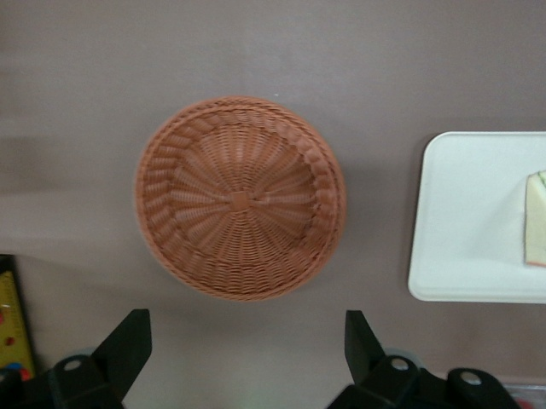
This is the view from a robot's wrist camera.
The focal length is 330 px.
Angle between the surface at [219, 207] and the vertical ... 87 deg
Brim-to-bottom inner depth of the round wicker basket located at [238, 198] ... 4.8 cm
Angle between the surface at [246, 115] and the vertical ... 28 deg
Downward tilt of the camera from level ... 74 deg
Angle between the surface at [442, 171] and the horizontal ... 0 deg
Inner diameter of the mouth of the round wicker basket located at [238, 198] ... 27.2 cm
